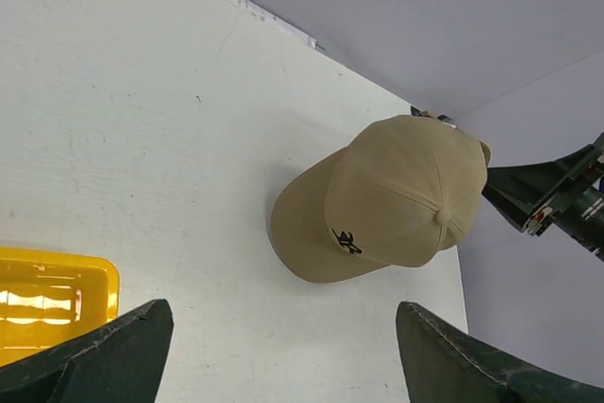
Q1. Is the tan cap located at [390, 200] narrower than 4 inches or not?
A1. nope

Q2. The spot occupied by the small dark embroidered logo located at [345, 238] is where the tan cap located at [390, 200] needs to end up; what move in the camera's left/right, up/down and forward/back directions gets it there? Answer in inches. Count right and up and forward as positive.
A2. [-1.6, -1.4, 2.3]

